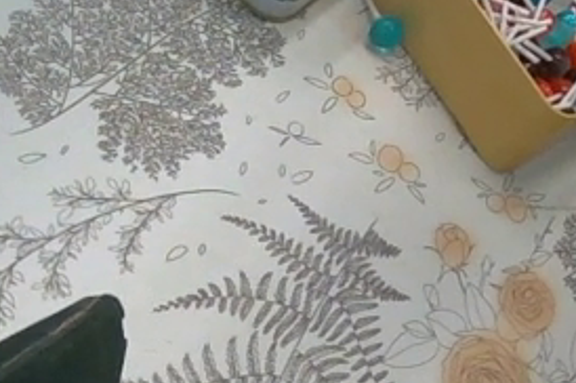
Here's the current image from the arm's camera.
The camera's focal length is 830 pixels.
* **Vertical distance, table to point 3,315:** 0.000 m
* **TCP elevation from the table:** 0.144 m
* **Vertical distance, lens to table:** 0.278 m
